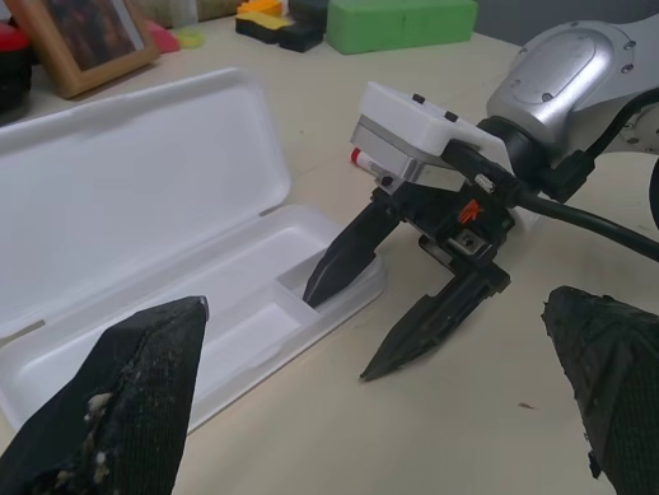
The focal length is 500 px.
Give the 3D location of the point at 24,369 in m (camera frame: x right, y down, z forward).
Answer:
(-0.143, 0.057, 0.232)

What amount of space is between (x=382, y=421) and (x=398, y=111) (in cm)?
13.6

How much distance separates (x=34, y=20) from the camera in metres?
0.452

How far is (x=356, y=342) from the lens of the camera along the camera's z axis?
25.5cm

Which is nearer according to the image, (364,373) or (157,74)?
(364,373)

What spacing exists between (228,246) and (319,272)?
0.071 m

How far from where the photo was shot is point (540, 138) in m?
0.241

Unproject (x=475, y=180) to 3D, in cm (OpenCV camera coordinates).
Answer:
(5.6, -2.6, 19.3)

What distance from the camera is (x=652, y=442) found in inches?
2.68

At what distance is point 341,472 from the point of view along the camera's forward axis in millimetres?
206

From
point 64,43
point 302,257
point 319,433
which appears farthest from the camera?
point 64,43

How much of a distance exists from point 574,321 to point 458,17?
69.1cm

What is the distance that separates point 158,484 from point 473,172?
157mm

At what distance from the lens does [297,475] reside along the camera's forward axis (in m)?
0.204

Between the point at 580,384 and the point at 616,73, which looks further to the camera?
the point at 616,73

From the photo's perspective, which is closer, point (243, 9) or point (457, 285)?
point (457, 285)

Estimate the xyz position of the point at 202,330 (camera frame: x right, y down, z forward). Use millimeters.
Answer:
(-25, 17, 101)

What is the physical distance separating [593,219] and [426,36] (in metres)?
0.552

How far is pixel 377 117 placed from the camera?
0.672 feet

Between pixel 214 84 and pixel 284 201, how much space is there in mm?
95

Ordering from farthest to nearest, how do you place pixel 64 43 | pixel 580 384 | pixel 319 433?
pixel 64 43
pixel 319 433
pixel 580 384

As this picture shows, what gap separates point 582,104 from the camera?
231 millimetres

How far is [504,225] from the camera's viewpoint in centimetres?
23.3
